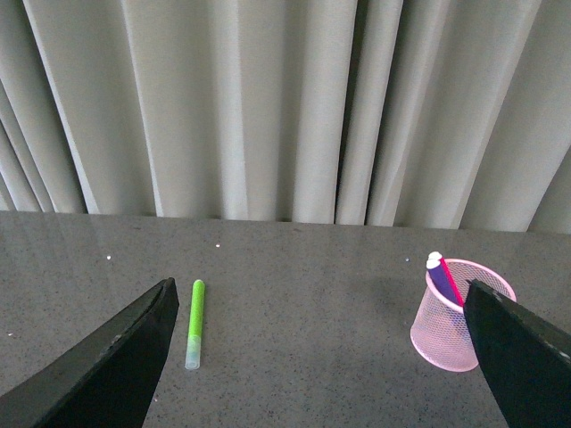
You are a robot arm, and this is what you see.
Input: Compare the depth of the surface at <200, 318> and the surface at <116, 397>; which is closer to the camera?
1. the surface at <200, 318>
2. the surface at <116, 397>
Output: 2. the surface at <116, 397>
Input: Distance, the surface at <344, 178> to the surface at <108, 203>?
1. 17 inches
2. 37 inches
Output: 1. 17 inches
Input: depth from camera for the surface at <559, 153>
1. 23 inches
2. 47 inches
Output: 1. 23 inches
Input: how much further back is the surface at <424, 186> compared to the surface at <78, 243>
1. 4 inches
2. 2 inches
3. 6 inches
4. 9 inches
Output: 1. 4 inches
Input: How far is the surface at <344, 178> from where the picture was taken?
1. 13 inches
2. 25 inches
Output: 2. 25 inches
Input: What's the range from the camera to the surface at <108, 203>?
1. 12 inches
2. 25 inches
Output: 2. 25 inches
